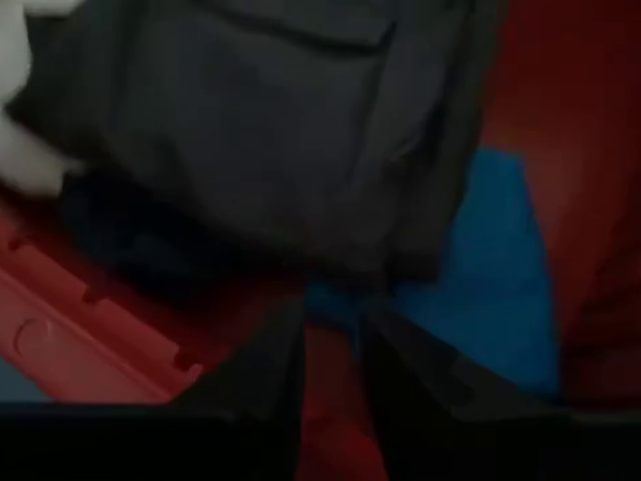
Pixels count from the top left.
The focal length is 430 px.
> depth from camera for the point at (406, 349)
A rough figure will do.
8 centimeters.
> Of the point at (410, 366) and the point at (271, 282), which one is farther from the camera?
The point at (271, 282).
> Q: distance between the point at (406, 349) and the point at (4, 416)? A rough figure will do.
6 centimeters.
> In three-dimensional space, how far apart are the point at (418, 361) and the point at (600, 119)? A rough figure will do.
33 centimeters.
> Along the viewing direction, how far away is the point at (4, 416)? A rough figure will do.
3 centimeters.
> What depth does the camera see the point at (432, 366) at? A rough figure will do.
7 centimeters.
